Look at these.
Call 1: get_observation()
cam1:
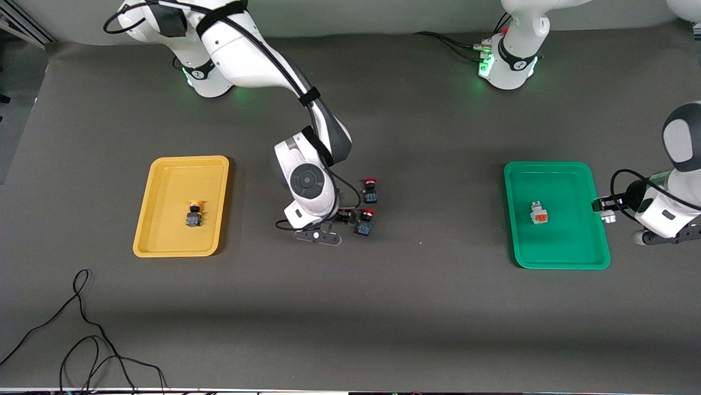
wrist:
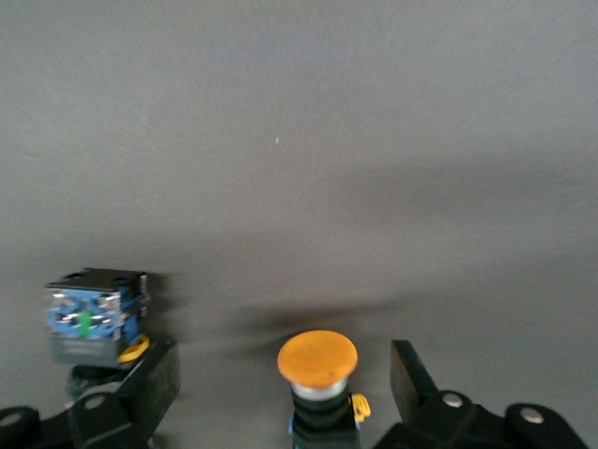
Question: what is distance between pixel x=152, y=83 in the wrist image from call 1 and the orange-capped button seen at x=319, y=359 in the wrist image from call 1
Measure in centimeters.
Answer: 15.4 centimeters

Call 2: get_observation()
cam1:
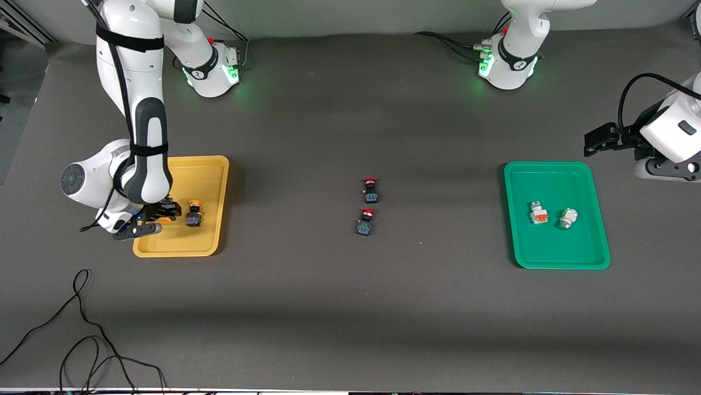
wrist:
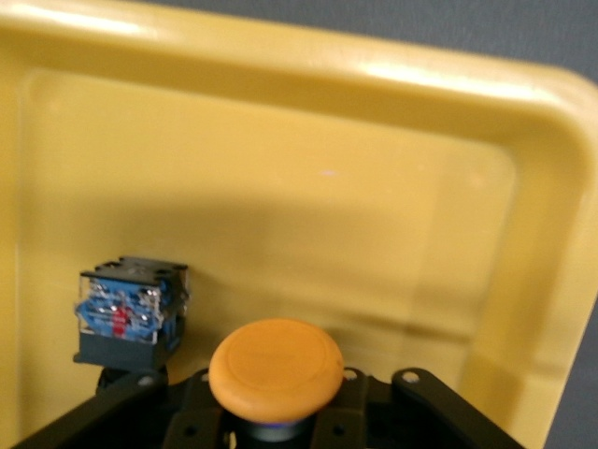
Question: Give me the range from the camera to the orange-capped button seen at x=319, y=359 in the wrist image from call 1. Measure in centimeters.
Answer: 17.6 centimeters

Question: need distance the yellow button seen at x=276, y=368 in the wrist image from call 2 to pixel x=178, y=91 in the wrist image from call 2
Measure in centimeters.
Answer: 12.0 centimeters

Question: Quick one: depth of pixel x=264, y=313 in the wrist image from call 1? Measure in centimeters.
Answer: 19.5 centimeters

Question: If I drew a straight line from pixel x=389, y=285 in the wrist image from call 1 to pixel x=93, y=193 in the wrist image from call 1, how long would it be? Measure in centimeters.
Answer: 15.9 centimeters

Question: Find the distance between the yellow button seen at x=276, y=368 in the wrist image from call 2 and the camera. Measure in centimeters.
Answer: 10.6 centimeters

